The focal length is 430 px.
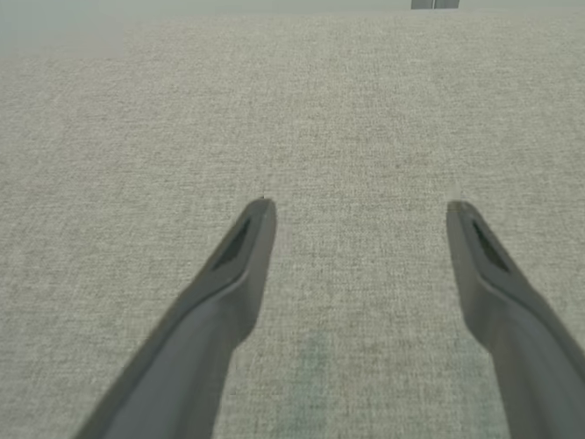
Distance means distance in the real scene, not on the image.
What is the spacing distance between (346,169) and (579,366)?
143mm

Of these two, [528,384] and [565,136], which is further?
[565,136]

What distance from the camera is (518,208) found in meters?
0.17

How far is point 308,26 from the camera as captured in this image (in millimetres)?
312

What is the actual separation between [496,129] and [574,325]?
10.3 cm

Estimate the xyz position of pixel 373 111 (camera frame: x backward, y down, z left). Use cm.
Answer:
(-22.1, -5.8, -4.3)

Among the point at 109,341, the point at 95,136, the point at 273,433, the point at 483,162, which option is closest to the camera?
the point at 273,433

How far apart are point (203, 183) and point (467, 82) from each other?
155 millimetres

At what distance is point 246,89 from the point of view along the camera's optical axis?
0.830 ft

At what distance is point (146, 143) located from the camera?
228 mm

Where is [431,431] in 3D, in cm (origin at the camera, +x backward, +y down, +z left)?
(-12.2, 6.0, -4.0)

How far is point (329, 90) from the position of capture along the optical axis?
0.24 m

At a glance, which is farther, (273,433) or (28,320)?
(28,320)

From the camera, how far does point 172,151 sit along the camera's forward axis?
22.0 centimetres

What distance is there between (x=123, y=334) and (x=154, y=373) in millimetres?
96

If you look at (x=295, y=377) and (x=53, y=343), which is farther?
(x=53, y=343)

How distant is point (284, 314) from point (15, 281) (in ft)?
0.35

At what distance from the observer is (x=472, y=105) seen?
21.3cm

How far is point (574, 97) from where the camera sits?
20.7cm

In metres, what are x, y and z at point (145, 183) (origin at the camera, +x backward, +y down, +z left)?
(-0.208, -0.018, 0.067)

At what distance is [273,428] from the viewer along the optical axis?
0.13 m

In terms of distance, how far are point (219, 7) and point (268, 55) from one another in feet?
1.44

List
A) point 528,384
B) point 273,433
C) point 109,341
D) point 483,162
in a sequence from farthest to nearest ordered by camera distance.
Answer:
point 483,162 > point 109,341 > point 273,433 > point 528,384
